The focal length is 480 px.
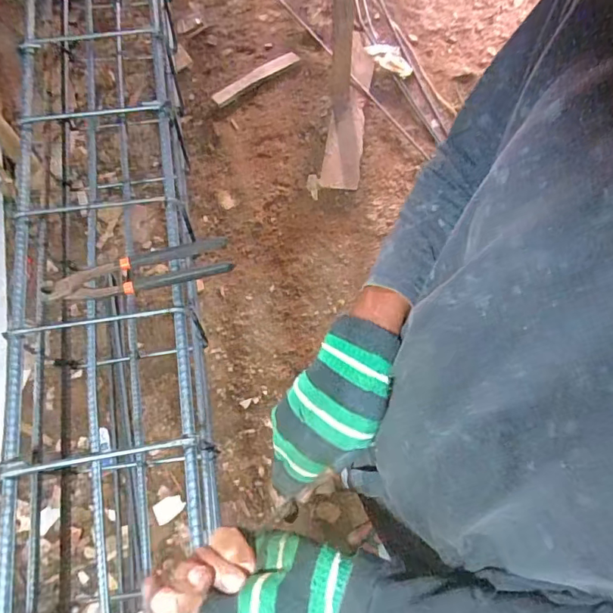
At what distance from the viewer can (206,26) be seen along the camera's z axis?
6.413 feet

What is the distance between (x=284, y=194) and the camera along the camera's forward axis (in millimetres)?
1635

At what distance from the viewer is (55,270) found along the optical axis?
1.62m

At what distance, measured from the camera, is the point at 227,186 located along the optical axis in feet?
5.46

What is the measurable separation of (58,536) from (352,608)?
1271 mm

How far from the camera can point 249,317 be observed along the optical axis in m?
1.49

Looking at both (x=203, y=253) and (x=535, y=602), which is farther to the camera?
(x=203, y=253)

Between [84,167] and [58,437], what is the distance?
97.8 cm

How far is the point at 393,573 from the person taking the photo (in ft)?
1.18

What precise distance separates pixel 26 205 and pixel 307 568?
1.77 m

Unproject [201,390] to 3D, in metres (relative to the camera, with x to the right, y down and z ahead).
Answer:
(-0.130, 0.105, 0.600)

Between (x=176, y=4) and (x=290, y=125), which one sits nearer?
(x=290, y=125)

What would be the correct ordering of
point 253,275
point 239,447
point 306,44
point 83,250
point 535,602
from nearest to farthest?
1. point 535,602
2. point 239,447
3. point 253,275
4. point 83,250
5. point 306,44

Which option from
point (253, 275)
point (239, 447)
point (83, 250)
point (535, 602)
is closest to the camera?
point (535, 602)

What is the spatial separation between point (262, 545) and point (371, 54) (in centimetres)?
182.9

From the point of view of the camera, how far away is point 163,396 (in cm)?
144.0

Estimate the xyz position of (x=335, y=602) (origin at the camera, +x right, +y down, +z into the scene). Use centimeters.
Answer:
(2.0, 20.5, 33.5)

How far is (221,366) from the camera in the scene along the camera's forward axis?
142.5 centimetres

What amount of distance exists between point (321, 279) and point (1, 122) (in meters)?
1.15

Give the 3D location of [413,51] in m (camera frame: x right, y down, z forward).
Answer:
(0.407, -0.971, 1.840)

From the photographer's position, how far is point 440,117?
1745 mm

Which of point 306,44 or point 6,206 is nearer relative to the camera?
point 6,206

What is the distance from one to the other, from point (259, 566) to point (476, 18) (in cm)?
218.8
